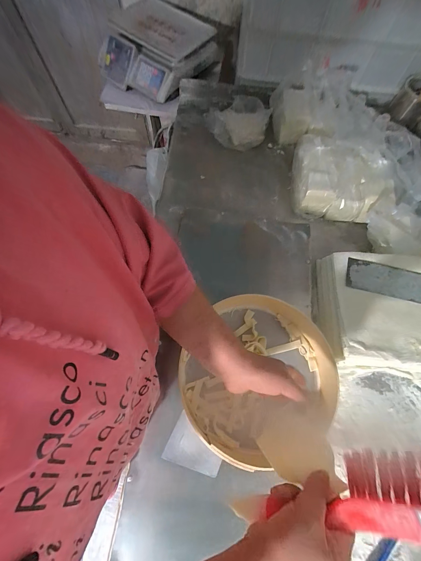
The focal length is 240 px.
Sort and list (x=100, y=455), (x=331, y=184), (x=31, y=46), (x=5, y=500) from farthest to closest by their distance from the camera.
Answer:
1. (x=31, y=46)
2. (x=331, y=184)
3. (x=100, y=455)
4. (x=5, y=500)

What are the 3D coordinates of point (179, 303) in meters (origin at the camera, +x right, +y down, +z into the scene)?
(-0.042, 0.031, 0.327)

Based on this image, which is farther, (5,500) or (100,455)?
(100,455)

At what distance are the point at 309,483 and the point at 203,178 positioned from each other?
2.271 feet

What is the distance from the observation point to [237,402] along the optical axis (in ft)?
1.579

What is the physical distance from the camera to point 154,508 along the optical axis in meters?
0.427

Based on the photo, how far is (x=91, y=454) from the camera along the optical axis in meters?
0.208

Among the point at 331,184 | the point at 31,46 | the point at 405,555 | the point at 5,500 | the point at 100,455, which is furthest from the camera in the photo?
the point at 31,46

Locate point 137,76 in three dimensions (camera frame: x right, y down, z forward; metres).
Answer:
(-0.201, -0.561, 0.669)

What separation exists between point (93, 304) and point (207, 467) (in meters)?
0.424

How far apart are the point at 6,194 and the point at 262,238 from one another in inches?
21.41

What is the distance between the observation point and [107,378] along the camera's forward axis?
210 mm

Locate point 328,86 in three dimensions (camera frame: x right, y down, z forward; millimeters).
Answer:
(356, -587, 738)

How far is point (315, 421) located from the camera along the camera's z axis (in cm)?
45.3

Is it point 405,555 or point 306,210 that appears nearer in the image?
point 405,555

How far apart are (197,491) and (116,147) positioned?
5.647 ft

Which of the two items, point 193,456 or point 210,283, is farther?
point 210,283

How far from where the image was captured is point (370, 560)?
439 millimetres

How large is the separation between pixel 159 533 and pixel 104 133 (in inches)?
68.13

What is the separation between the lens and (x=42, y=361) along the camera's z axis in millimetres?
152

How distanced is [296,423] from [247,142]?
28.50 inches

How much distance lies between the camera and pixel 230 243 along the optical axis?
2.057 ft

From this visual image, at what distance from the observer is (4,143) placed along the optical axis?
5.57 inches
